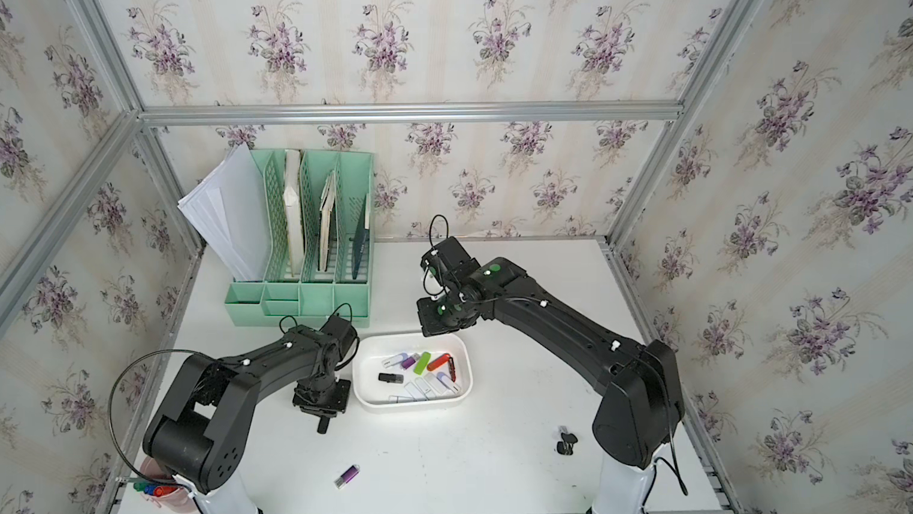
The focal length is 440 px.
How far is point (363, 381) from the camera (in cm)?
95.8
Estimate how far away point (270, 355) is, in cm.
58.2
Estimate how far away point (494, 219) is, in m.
1.25
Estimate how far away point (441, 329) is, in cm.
77.1
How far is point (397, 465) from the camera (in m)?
0.84
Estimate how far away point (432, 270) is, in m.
0.70
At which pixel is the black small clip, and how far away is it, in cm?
(564, 447), 86.1 cm
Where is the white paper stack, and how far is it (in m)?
(240, 230), 0.994 m
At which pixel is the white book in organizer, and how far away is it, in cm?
(295, 230), 101.1 cm
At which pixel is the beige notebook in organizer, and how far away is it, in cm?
(326, 228), 103.4 cm
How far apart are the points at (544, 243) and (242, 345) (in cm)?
92.1
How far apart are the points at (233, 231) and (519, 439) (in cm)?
75.7
